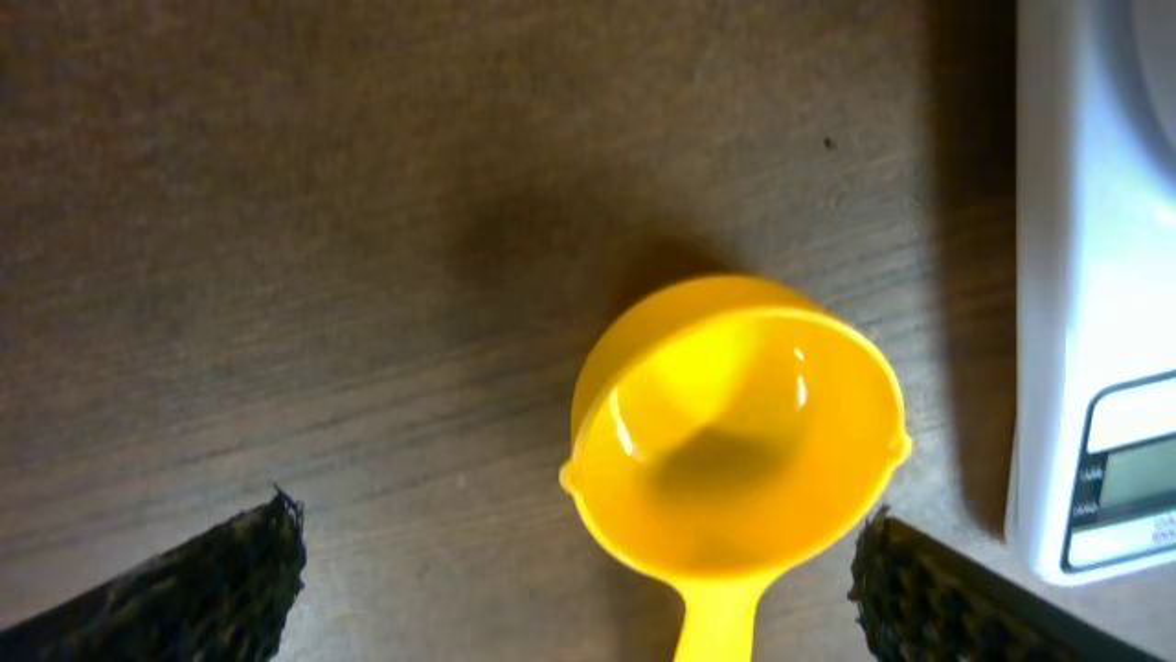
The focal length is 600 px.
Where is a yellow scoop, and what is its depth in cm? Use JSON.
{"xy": [741, 442], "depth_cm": 14.0}
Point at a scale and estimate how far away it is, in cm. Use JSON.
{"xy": [1092, 486], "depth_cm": 14.0}
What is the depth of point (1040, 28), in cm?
11.1
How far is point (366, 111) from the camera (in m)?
0.122
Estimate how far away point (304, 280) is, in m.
0.130
